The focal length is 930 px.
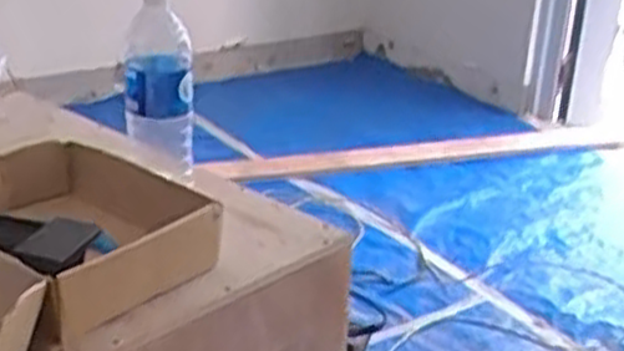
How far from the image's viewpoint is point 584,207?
6.954ft

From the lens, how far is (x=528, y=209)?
2076 millimetres

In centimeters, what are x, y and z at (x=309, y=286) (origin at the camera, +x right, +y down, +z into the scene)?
(-0.3, 12.2, 101.5)

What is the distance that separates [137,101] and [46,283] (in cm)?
30.7

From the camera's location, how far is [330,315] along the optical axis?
1.07m

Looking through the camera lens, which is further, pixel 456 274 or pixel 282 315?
pixel 456 274

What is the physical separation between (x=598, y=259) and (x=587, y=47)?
3.211 ft

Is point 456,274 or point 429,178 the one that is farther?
point 429,178

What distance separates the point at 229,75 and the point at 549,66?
95.9cm

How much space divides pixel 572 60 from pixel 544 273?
1166mm

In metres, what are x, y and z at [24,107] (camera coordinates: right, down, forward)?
(-0.421, -0.099, 1.353)

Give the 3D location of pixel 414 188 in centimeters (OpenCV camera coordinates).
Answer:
(24.1, 3.1, 219.5)

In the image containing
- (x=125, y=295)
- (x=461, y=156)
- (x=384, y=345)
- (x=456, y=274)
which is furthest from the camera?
(x=461, y=156)

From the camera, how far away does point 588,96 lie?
2754 mm

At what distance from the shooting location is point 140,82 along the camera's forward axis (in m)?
1.05

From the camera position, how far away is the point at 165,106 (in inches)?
40.47

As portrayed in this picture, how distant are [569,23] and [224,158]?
43.94 inches

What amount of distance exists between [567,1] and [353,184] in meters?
0.97

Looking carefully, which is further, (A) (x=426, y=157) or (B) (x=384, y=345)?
(A) (x=426, y=157)

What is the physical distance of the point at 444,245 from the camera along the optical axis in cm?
191.8

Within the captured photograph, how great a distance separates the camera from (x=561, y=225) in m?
1.92

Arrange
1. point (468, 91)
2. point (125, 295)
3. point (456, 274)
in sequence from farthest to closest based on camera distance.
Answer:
point (468, 91), point (456, 274), point (125, 295)

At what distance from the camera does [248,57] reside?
292.3 cm
